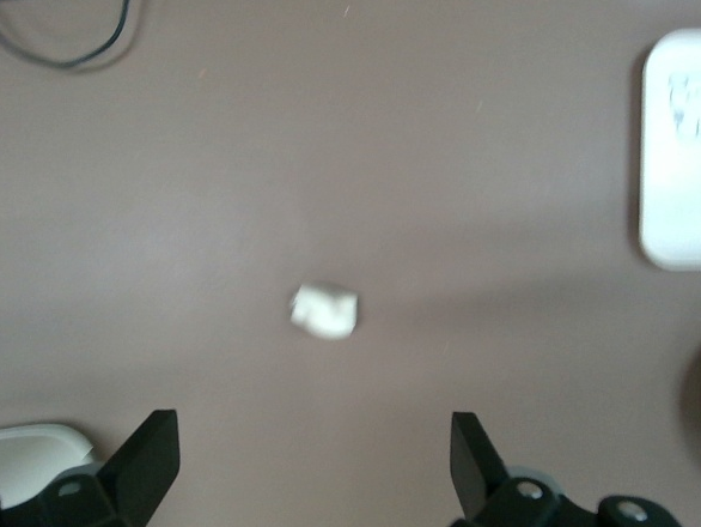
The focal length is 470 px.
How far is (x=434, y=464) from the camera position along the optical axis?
1.540ft

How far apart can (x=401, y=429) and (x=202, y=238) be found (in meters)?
0.276

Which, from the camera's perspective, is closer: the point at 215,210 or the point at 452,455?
the point at 452,455

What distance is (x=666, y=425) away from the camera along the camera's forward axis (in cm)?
46.8

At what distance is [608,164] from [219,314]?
41.1cm

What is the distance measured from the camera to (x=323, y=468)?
1.541ft

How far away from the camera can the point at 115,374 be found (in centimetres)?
46.6

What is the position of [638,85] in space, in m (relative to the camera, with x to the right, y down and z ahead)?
(0.280, -0.173, 0.451)

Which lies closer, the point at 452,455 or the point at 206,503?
the point at 452,455

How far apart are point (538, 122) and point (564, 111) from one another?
2.7cm

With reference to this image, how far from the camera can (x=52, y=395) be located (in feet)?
1.532

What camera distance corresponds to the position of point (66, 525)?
9.3 centimetres

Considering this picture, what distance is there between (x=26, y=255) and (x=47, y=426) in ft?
0.573

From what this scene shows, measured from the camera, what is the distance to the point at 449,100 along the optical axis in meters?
0.453

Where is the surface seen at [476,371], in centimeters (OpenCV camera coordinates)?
(12.6, 10.8, 46.5)

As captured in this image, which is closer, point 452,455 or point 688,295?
point 452,455

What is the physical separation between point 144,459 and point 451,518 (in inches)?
17.04

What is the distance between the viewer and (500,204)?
0.457 metres

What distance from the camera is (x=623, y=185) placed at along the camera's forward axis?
45.6 centimetres

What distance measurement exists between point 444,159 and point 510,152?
6.5 centimetres

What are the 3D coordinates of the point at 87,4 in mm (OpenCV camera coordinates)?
(-259, -255, 449)
